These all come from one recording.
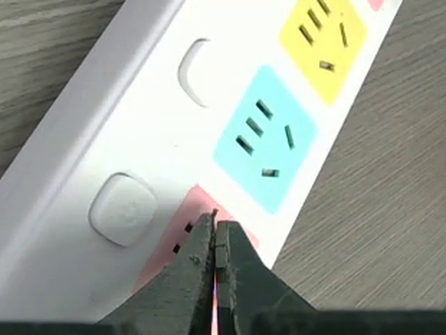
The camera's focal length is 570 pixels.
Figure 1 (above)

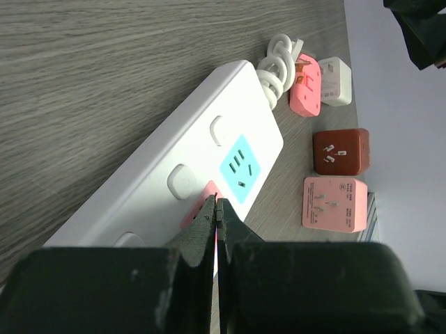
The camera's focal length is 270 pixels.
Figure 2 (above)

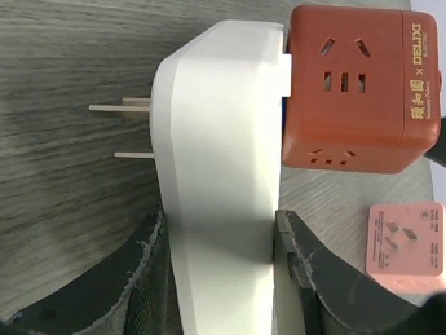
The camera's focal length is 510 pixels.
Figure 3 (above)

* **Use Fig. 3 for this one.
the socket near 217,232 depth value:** 146 mm.
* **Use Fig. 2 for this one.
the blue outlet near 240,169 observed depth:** 176 mm.
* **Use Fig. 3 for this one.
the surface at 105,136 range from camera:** 179 mm.
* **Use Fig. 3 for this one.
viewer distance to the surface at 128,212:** 186 mm.
